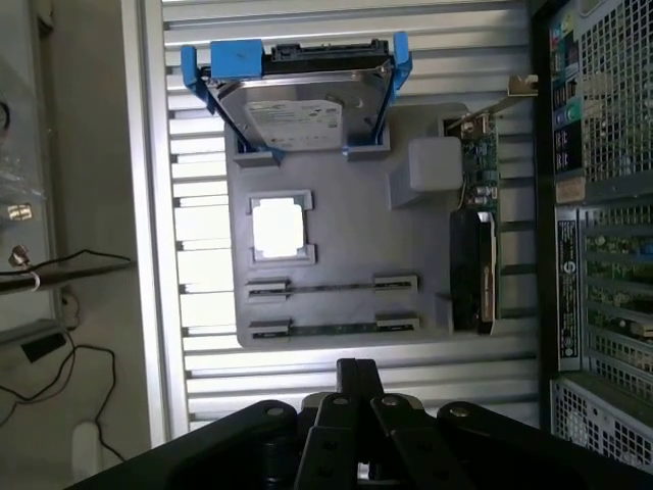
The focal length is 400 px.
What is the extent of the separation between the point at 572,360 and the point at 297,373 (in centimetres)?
24.2

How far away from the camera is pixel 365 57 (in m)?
0.206

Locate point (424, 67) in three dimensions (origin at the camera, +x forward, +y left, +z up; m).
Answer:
(0.360, -0.090, 0.164)

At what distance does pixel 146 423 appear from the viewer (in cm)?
121.9

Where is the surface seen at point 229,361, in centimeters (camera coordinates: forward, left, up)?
(37.0, 8.9, -10.3)

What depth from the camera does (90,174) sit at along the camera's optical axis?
1.194 m

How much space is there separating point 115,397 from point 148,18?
1.188 m

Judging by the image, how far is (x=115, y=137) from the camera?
1188 millimetres

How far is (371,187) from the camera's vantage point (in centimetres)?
35.4

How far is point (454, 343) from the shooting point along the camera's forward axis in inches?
14.41

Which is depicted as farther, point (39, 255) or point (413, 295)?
point (39, 255)

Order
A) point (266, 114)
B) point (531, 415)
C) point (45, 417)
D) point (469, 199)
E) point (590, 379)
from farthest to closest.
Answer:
point (45, 417) > point (531, 415) > point (590, 379) > point (469, 199) > point (266, 114)

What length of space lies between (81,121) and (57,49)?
0.231 metres

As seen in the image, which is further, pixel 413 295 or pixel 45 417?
pixel 45 417

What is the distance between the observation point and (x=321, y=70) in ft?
0.680

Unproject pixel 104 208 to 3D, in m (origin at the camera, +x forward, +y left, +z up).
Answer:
(1.196, 0.663, 0.123)

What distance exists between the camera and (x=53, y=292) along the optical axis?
110.7 centimetres

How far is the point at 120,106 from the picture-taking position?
1187 mm

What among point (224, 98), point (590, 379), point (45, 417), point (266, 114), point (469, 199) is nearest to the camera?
point (224, 98)

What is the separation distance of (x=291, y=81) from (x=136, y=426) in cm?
131.7

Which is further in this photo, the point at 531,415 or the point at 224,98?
the point at 531,415

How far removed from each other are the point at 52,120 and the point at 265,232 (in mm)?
1209

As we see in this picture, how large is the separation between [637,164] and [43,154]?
1.317m
